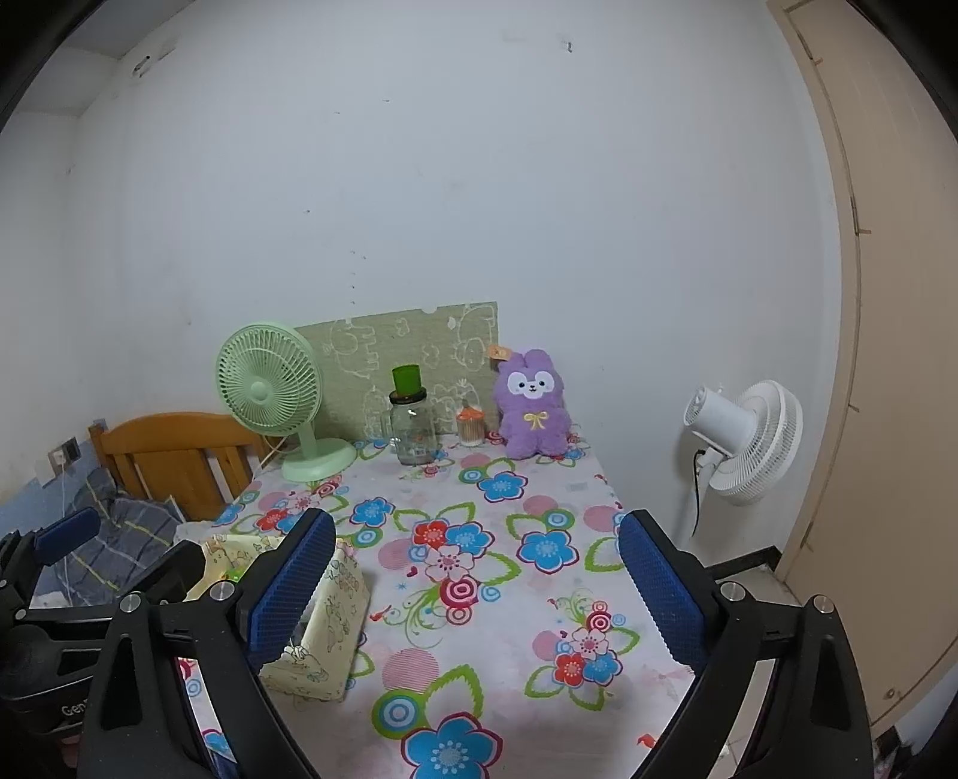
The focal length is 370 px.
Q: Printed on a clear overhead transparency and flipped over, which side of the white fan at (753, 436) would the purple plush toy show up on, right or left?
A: right
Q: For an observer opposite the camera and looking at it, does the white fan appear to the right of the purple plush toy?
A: no
